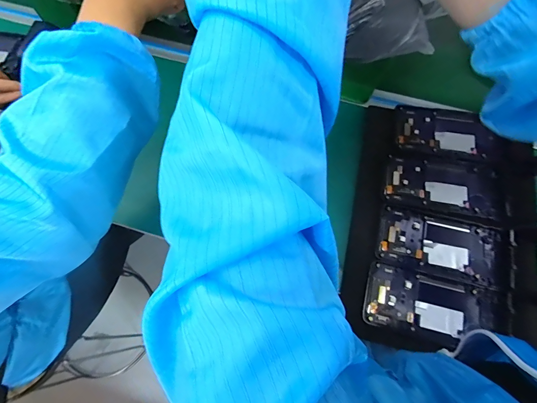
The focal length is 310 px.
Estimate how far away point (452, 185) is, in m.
0.422
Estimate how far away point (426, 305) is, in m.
0.377
